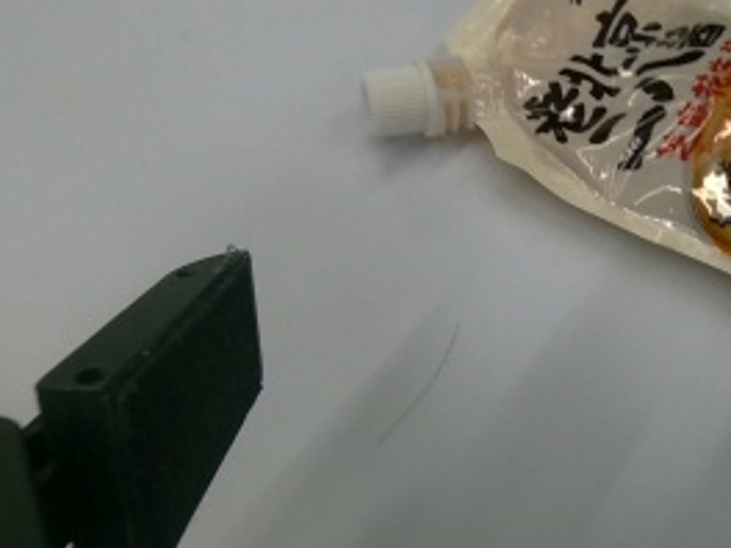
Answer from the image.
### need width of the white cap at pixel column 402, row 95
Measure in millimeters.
18 mm, roughly.

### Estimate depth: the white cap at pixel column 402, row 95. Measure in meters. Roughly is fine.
0.16 m or so.

